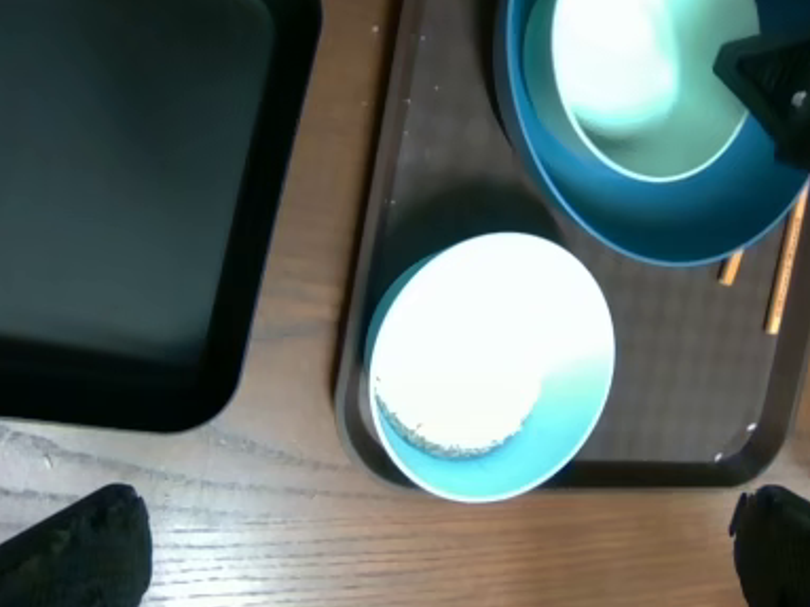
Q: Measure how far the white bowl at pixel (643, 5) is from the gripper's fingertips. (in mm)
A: 321 millimetres.
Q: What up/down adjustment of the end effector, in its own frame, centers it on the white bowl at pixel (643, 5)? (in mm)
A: Up 45 millimetres.
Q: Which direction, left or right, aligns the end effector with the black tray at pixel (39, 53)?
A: Left.
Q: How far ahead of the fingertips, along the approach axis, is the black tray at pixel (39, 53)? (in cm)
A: 19.3 centimetres.
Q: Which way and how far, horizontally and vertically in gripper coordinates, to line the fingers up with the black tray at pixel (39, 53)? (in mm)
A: Left 149 millimetres, up 36 millimetres.
